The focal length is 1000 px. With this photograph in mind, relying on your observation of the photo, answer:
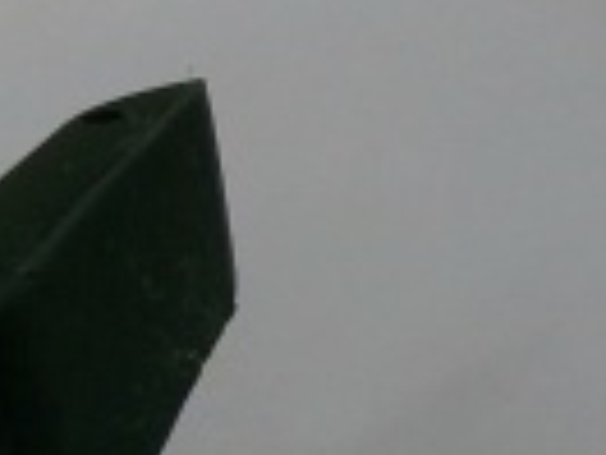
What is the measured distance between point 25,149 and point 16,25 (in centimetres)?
5.6

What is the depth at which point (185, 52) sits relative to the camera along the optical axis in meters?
0.337

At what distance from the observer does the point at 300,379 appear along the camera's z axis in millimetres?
255

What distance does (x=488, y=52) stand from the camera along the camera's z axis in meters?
0.337

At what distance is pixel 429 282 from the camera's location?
10.73 inches

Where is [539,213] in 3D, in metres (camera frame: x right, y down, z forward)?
(0.069, -0.004, 0.288)

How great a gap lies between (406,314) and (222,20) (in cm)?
13.3

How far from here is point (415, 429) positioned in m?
0.243

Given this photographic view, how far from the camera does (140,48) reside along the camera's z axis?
33.9 cm

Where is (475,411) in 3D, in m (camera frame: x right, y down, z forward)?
(0.043, 0.046, 0.246)

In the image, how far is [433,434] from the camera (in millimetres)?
242

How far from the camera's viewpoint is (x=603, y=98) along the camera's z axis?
321 millimetres

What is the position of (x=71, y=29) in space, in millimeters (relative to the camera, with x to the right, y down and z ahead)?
(-70, -63, 345)

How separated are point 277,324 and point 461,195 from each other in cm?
6.8

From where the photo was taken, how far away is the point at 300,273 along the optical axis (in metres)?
0.277
